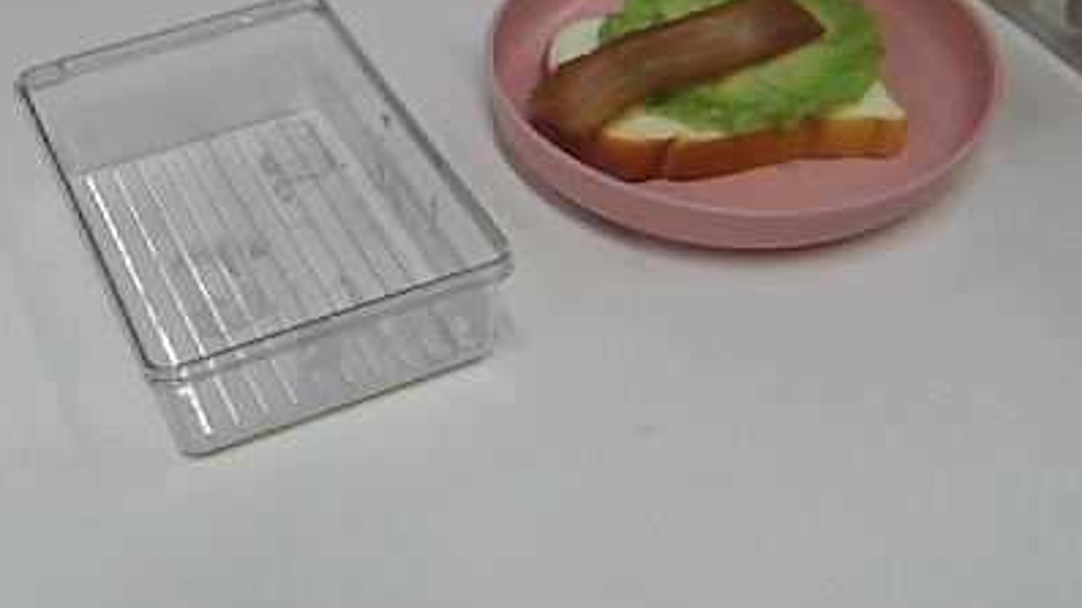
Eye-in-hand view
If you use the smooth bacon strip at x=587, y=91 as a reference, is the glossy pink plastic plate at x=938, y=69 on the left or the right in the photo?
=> right
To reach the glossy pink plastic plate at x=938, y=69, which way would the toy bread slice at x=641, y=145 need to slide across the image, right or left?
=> right
